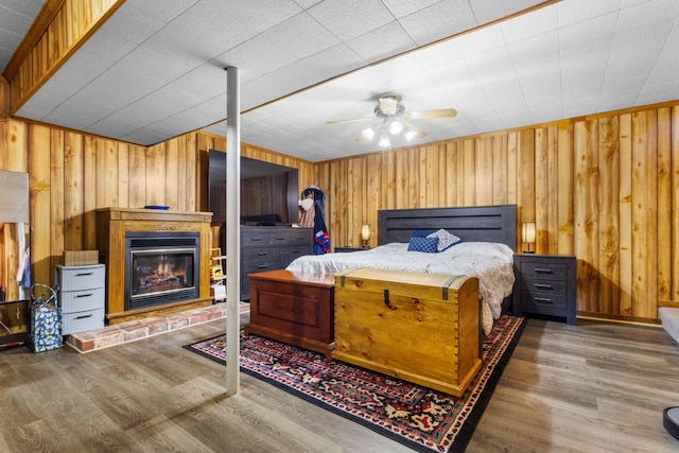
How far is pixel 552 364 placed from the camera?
2.52m

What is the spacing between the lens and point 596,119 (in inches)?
156

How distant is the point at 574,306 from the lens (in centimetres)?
362

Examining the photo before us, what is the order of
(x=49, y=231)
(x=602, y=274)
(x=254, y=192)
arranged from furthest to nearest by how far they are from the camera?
1. (x=254, y=192)
2. (x=602, y=274)
3. (x=49, y=231)

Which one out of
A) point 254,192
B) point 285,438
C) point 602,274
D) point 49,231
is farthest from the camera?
point 254,192

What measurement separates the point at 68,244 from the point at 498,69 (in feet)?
15.5

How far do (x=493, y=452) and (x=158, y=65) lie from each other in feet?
9.84

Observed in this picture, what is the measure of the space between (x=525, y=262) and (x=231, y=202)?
139 inches

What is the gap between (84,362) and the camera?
2598mm

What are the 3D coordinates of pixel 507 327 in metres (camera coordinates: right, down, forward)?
(1.82, 1.09, 3.46)

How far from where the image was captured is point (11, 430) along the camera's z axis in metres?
1.72

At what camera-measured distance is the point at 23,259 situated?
306cm

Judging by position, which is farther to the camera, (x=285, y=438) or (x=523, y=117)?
(x=523, y=117)

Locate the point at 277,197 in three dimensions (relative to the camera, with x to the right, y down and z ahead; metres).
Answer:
(-1.09, -0.50, 5.59)

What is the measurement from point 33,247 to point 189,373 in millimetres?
2322

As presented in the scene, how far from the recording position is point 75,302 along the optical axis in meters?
3.09

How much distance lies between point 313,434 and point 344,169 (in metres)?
5.11

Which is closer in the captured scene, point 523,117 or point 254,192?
point 523,117

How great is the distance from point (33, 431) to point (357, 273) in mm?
2101

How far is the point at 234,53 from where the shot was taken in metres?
2.02

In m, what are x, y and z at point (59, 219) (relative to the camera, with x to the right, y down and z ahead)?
(-2.99, -0.08, 3.41)

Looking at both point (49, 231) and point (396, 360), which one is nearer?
point (396, 360)

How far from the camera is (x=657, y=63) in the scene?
2773mm
